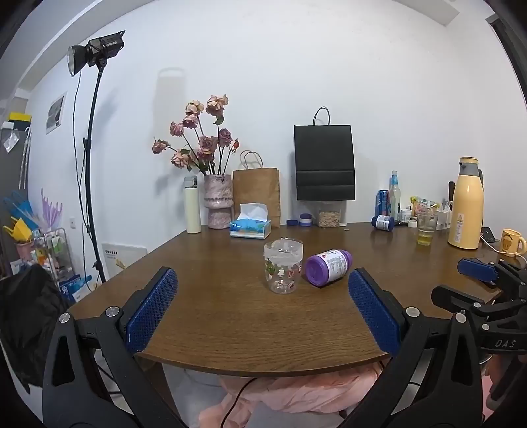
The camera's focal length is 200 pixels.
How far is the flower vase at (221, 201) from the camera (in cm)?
88.6
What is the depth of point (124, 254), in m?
1.053
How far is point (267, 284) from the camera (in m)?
0.394
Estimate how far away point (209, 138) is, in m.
0.731
